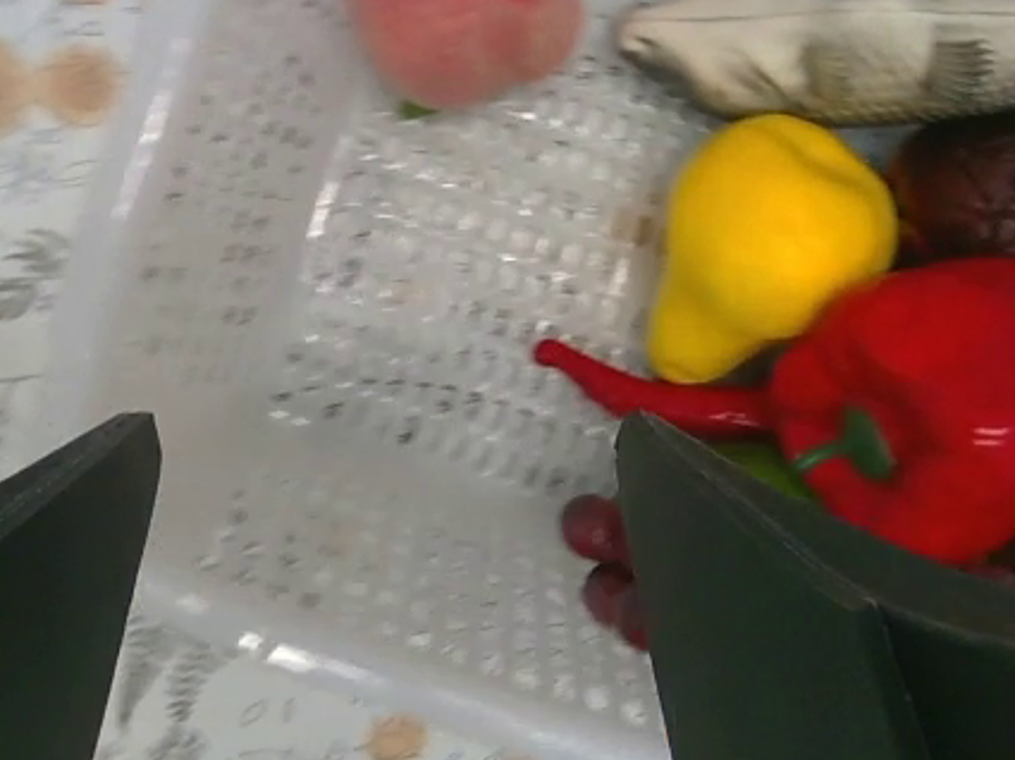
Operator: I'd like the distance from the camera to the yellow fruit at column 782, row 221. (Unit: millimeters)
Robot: The depth is 267 millimeters.
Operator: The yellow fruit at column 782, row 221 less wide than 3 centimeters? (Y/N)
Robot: N
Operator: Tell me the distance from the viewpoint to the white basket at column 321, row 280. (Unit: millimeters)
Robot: Its depth is about 341 millimeters.
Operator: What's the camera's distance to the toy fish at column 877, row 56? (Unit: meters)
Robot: Maybe 0.267 meters.
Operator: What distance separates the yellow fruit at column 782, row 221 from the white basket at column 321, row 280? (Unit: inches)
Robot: Around 6.2 inches.
